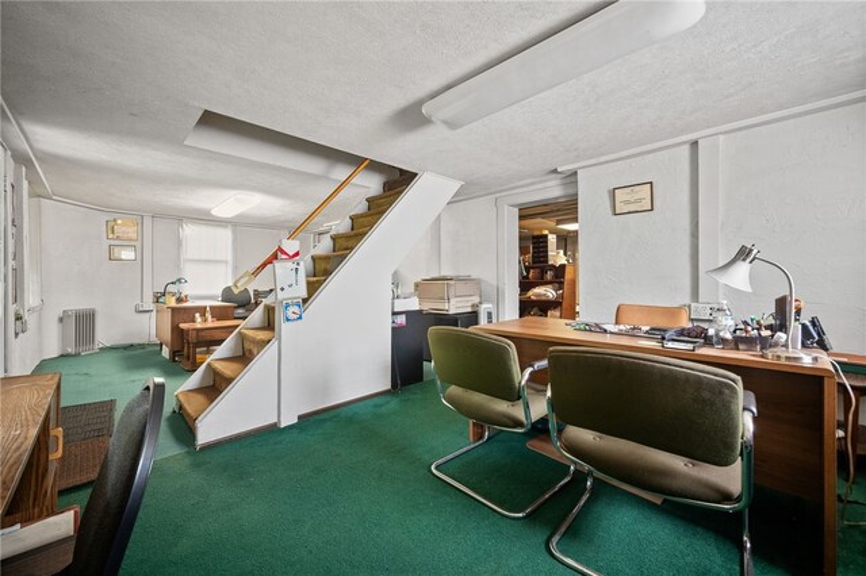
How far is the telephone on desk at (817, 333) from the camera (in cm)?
172.0
